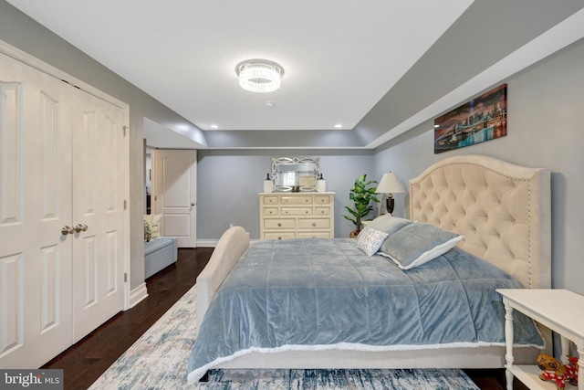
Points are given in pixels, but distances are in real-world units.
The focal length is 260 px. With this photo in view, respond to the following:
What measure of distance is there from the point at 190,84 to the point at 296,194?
2.64m

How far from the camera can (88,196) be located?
2203 millimetres

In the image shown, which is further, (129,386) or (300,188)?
(300,188)

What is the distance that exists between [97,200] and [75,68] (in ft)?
3.57

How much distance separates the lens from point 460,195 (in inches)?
88.9

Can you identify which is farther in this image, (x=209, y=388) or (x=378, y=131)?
(x=378, y=131)

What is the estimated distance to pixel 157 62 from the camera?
7.41 feet

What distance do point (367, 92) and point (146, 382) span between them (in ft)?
10.8

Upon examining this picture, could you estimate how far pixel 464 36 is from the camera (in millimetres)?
1688

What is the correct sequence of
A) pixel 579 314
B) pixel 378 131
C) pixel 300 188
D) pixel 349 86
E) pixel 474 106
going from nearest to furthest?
pixel 579 314 < pixel 474 106 < pixel 349 86 < pixel 378 131 < pixel 300 188

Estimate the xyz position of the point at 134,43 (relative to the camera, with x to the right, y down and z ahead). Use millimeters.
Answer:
(-1211, -1166, 1969)

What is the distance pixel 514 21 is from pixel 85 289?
351cm

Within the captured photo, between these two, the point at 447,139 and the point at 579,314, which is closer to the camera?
the point at 579,314

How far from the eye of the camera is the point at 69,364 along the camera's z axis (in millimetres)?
1832

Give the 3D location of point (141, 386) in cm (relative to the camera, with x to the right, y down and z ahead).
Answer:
(-95, 121, 162)

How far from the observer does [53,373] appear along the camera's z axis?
1733mm

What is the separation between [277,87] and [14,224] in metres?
2.17

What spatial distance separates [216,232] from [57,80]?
3.97 meters

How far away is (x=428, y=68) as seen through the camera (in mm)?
2172

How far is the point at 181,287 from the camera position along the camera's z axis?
131 inches

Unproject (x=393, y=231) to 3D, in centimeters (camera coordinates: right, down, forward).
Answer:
(95, 34, 239)

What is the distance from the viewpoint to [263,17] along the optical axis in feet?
5.50

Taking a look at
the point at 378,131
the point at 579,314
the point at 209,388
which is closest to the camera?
the point at 579,314
